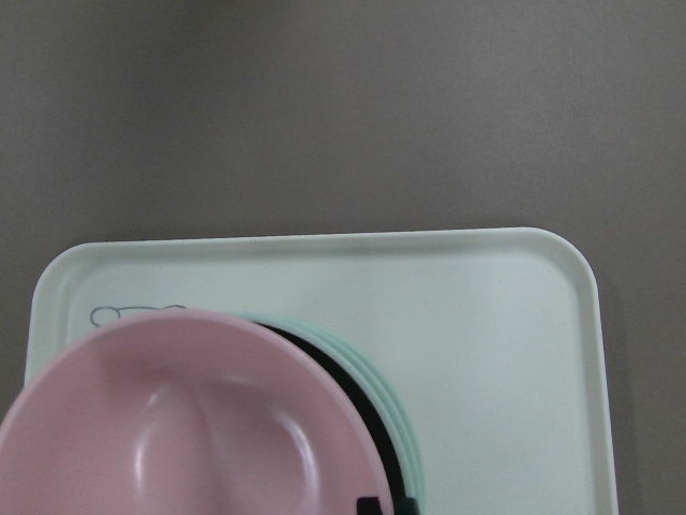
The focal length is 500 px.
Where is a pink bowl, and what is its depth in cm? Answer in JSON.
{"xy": [192, 428], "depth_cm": 21.8}
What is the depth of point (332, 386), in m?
0.190
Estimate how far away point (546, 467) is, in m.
0.245
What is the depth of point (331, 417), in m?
0.197
